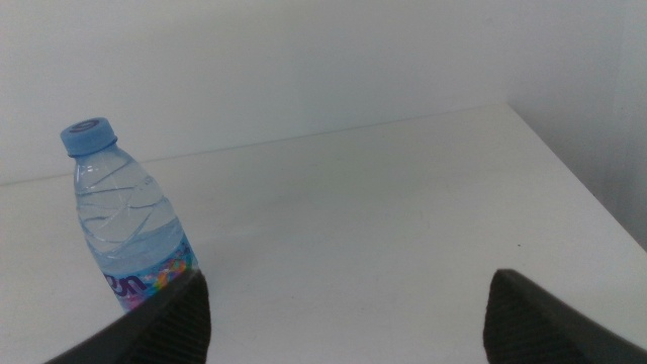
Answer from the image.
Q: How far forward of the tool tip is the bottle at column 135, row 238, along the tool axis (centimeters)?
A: 19.0 centimeters
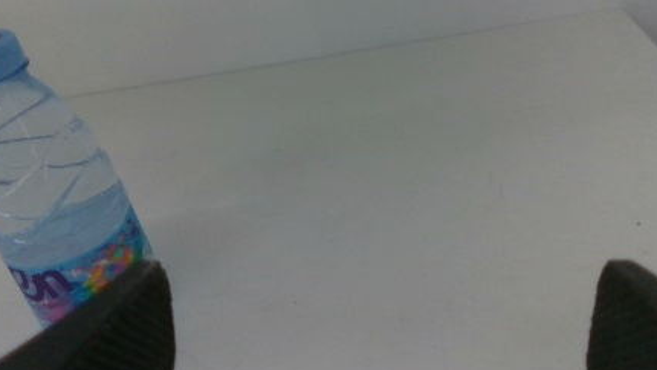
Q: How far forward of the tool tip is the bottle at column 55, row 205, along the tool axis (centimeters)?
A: 19.0 centimeters
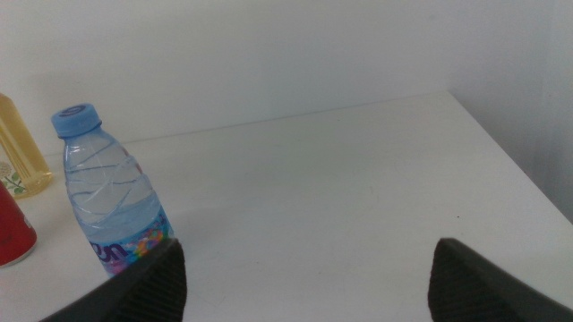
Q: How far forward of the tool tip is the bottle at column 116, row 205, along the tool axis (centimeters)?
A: 19.0 centimeters
